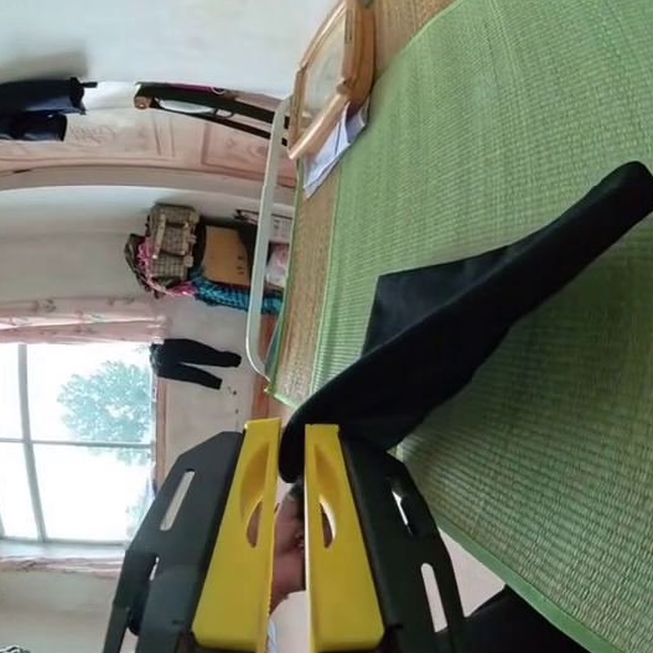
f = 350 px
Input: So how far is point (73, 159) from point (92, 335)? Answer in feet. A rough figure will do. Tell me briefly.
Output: Roughly 7 feet.
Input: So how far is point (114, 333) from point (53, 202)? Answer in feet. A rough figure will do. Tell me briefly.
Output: Roughly 5 feet.
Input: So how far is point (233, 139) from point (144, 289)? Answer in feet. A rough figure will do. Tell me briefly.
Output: Roughly 7 feet.
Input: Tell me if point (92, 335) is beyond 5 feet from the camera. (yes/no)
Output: Yes.
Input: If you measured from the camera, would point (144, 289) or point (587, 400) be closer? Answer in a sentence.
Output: That would be point (587, 400).
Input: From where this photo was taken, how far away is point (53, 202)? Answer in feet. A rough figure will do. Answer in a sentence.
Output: Point (53, 202) sits about 8 feet away.
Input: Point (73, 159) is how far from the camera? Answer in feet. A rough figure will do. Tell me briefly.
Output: 7 feet from the camera.
